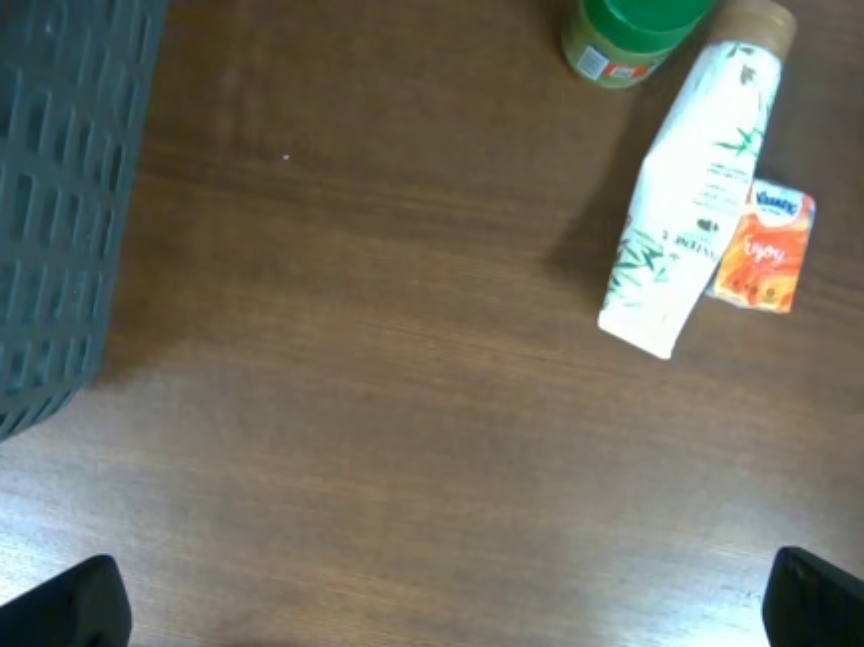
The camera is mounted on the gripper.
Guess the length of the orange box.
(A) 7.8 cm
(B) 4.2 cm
(A)
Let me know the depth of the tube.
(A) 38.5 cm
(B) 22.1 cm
(A)
